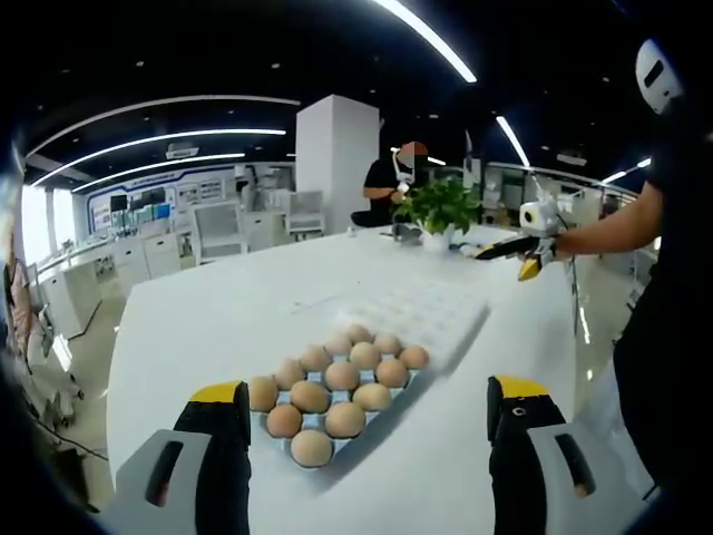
what depth is the small tray at (372, 414) at
That's 224 mm.
What is the depth value of the plant at (438, 206)?
875 mm from the camera.
the depth at the eggs at (334, 385)?
Its depth is about 256 mm.
distance from the big white tray at (429, 312) to the white table at (212, 323)?
The distance is about 462 mm.
